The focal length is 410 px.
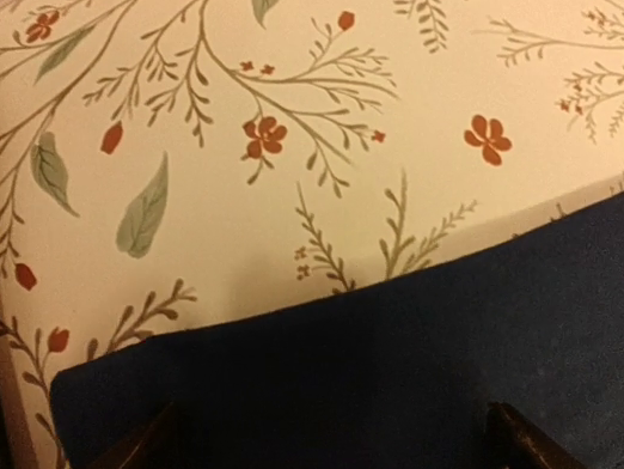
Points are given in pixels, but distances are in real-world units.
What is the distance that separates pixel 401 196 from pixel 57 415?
12.1cm

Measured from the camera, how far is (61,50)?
0.12 metres

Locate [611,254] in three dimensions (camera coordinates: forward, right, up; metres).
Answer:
(0.112, 0.101, -0.007)

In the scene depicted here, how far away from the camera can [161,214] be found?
0.11 meters

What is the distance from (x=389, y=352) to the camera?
10.3cm

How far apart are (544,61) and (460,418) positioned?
0.421 feet

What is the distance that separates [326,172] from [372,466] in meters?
0.08

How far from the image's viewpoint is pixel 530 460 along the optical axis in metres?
0.07

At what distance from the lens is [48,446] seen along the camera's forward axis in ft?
0.32

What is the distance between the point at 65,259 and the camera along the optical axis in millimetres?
109

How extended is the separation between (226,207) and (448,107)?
76 mm

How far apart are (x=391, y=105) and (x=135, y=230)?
86 millimetres

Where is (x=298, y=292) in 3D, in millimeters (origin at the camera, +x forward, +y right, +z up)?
(109, -4, -16)

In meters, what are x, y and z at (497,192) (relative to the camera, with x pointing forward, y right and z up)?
(0.116, 0.057, 0.013)

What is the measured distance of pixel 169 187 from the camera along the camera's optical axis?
0.373ft

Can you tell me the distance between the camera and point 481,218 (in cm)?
11.4

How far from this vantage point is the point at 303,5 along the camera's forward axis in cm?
12.8

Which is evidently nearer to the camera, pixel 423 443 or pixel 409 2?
pixel 423 443

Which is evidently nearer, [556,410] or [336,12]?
[556,410]

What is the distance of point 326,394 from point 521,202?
82 mm

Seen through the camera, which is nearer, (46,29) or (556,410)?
(556,410)
